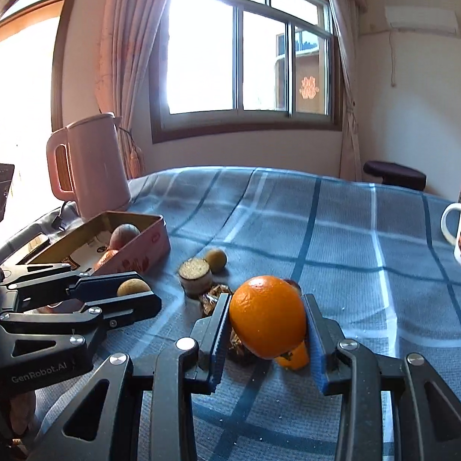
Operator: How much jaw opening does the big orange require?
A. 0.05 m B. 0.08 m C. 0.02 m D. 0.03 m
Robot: D
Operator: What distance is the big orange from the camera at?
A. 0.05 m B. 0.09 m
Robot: B
